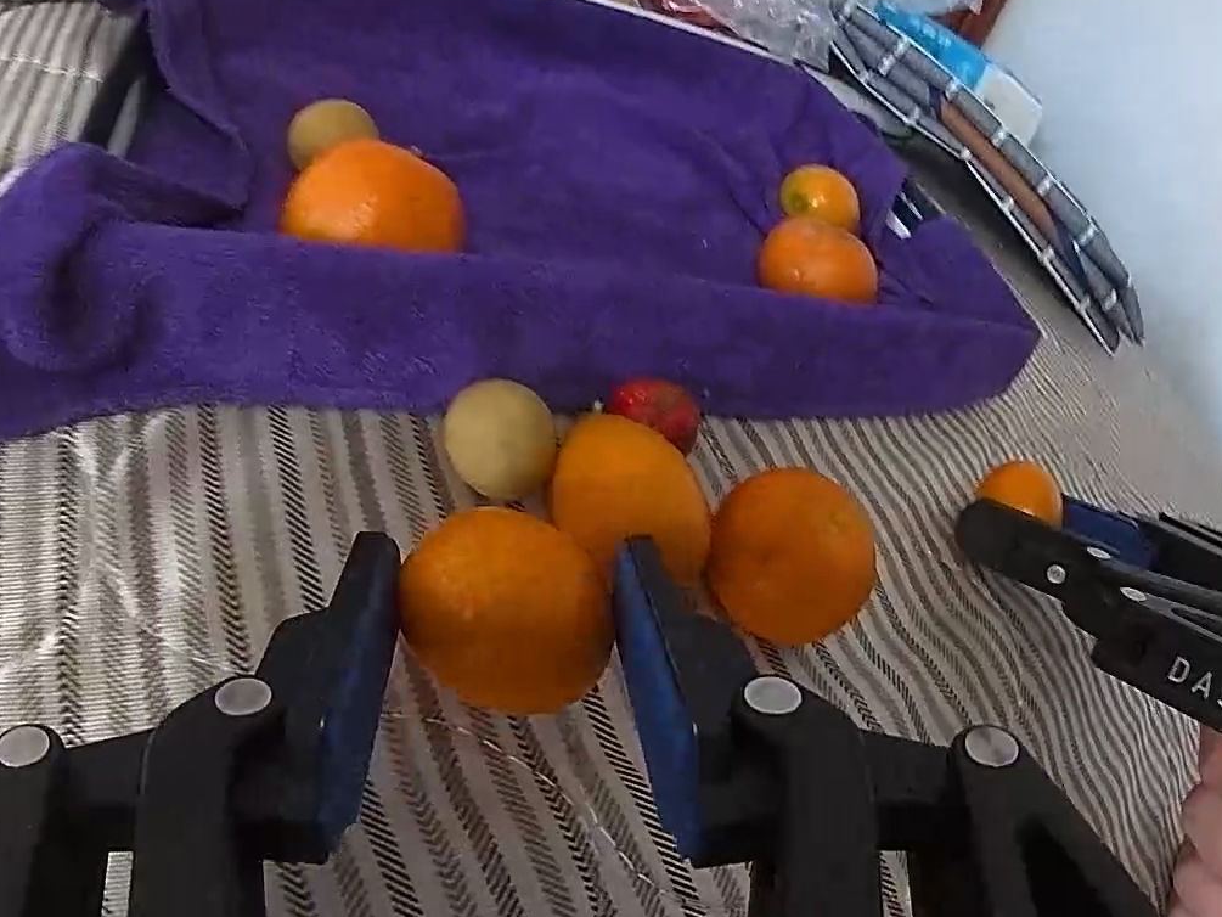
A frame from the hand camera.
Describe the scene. A black gripper with blue pads is around an orange fruit on a striped cloth, with other orange, pale and red fruits close by. Behind them, a purple towel holds more fruit in two groups. A second gripper on the right is at a small orange fruit.
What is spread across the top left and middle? It is a purple towel with some fruit on it.
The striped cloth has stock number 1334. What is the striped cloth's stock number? Stock number 1334.
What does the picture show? Two black grippers are handling fruit on a striped cloth beside a purple towel.
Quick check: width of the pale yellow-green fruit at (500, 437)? 0.025 meters
